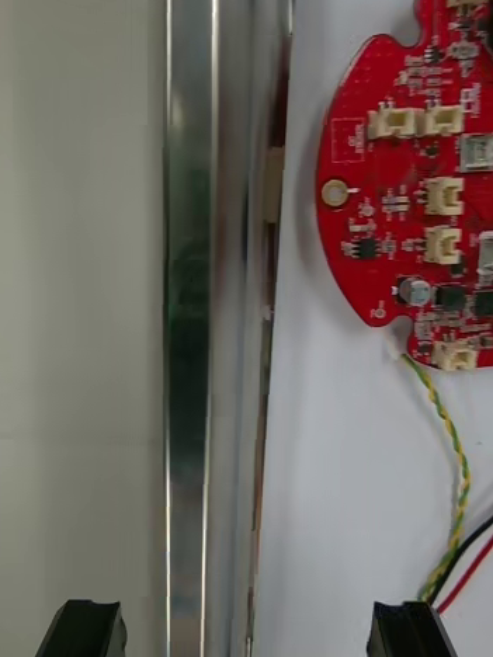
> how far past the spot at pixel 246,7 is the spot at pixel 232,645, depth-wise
roughly 0.048 m
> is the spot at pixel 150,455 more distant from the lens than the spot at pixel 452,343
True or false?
true
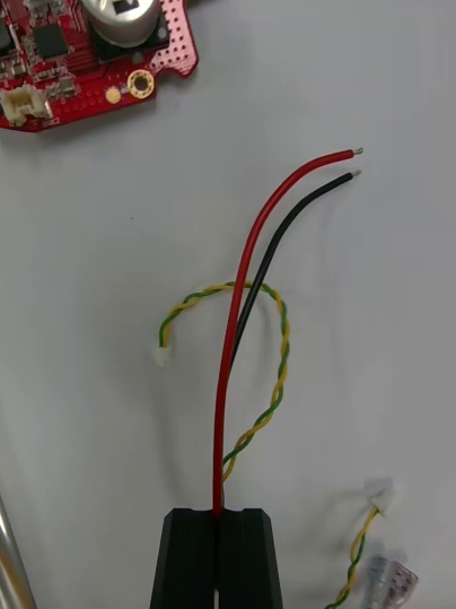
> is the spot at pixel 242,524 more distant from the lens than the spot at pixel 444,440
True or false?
false
